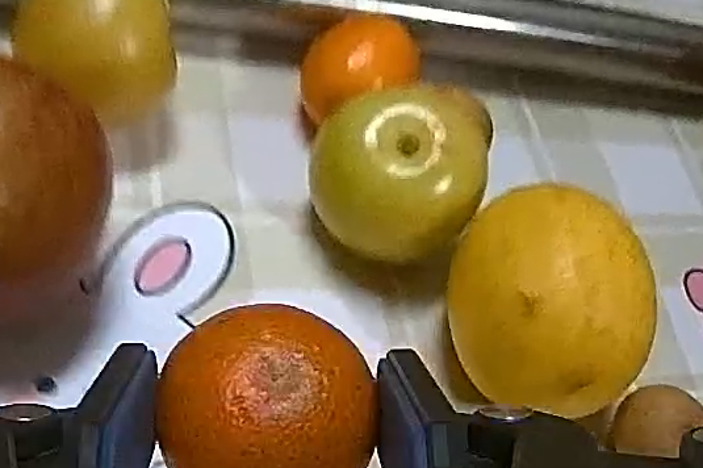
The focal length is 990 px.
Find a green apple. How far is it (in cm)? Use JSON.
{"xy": [396, 174], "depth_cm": 24.7}
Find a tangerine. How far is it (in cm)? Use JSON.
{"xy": [268, 413], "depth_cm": 13.5}
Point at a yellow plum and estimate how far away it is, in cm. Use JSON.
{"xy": [95, 38], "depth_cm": 25.3}
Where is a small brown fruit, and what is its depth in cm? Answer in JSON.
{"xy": [660, 422], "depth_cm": 22.7}
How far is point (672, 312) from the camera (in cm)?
28.4
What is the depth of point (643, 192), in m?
0.318
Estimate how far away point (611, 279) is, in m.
0.219
